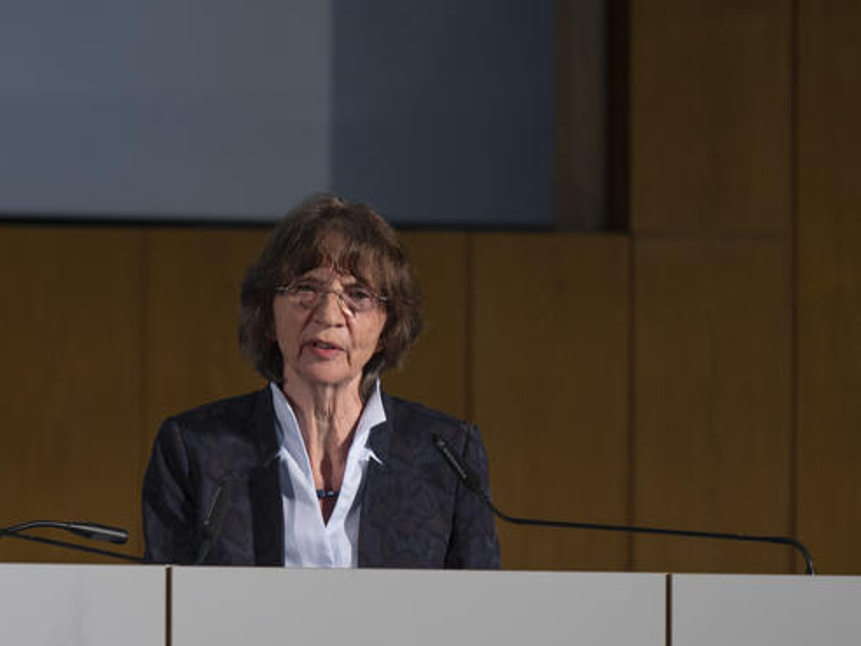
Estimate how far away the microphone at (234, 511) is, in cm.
758.6
